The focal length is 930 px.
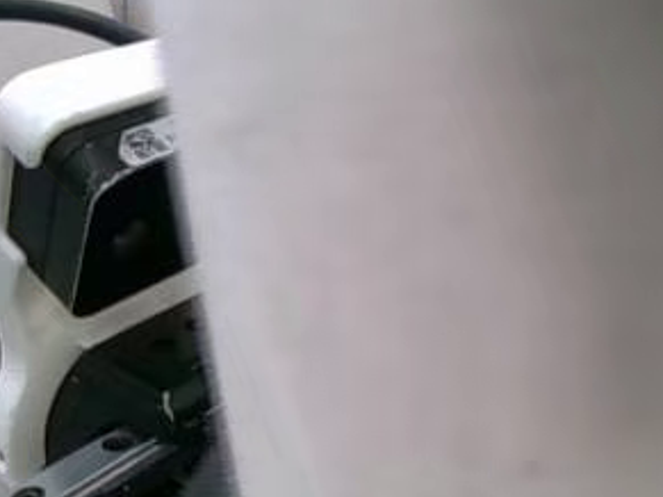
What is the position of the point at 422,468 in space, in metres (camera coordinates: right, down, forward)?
(0.005, 0.013, 0.054)

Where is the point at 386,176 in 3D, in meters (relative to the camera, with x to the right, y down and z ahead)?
(0.003, -0.004, 0.049)

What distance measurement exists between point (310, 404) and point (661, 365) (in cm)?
2.1

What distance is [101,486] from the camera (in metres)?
0.174

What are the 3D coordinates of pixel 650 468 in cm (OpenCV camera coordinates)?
(1.8, 1.3, 5.1)

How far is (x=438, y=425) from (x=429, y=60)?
21 millimetres

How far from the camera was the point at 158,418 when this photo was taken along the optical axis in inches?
6.90

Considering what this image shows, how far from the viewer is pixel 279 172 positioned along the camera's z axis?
0.052 meters

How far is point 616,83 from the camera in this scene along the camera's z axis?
44 millimetres

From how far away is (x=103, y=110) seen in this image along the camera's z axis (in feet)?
0.520

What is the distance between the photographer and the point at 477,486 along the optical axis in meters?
0.054

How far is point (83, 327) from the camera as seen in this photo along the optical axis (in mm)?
176

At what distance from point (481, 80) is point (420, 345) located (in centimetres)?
1.5

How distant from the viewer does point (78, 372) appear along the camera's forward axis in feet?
0.592

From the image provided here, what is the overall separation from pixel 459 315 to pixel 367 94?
0.013 metres

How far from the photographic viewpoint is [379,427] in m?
0.055
